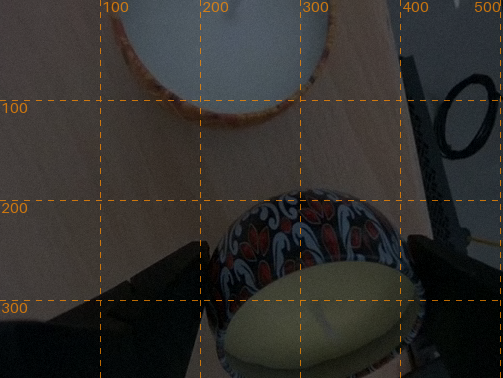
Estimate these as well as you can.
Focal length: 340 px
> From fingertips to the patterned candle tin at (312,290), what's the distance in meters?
0.020
